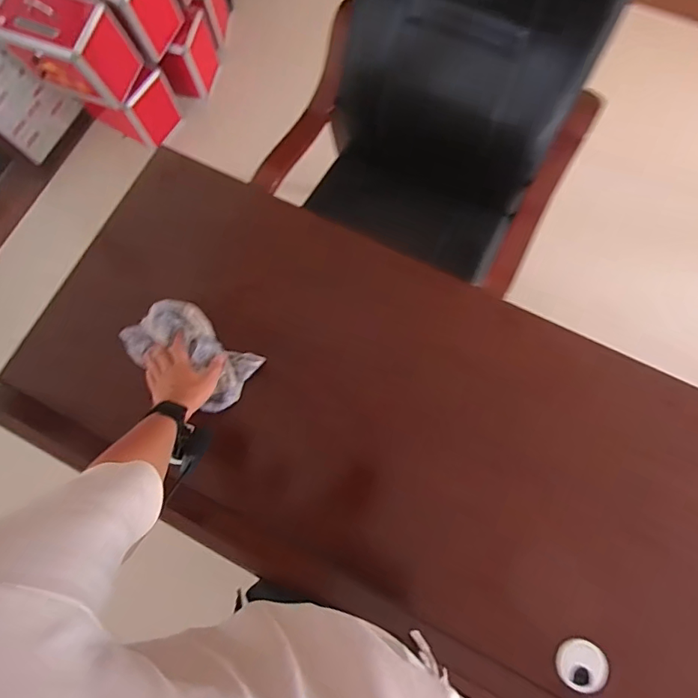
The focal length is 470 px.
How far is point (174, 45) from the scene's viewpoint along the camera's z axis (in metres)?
1.35

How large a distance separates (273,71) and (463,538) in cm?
164.1

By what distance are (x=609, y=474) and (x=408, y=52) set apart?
2.932 ft

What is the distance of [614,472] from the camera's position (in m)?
0.89

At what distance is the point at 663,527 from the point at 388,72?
0.98 meters

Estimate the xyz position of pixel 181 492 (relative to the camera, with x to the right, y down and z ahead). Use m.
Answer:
(-0.296, 0.254, 0.831)

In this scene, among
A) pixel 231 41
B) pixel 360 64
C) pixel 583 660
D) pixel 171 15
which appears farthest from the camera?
pixel 231 41

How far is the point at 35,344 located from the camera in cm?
80.4

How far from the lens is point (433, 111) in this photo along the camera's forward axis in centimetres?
93.8

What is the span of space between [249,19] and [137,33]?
0.50 metres

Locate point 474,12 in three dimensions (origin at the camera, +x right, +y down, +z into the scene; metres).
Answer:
(0.226, -0.605, 0.845)

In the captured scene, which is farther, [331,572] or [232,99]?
[232,99]

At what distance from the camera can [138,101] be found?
4.409ft

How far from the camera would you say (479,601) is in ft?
3.17

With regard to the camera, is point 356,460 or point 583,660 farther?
point 356,460

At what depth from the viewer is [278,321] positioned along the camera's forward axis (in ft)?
3.12

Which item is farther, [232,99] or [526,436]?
[232,99]

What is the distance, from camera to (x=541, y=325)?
3.218ft

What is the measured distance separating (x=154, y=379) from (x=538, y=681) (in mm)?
881

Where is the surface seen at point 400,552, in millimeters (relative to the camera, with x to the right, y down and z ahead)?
(112, 444, 1027)

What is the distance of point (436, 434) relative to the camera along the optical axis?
1053mm

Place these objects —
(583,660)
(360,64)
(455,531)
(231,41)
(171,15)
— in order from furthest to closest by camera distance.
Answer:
1. (231,41)
2. (171,15)
3. (455,531)
4. (360,64)
5. (583,660)

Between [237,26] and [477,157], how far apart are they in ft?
3.75
